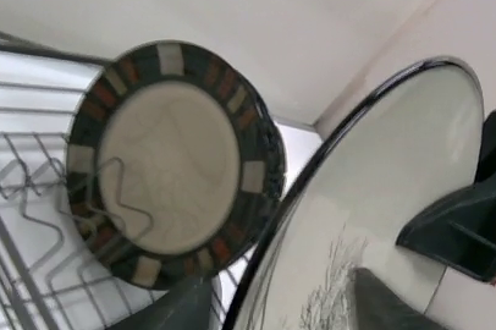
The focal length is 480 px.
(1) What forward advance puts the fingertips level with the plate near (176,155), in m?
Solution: about 0.233 m
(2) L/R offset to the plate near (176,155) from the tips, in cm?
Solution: 10.3 cm left
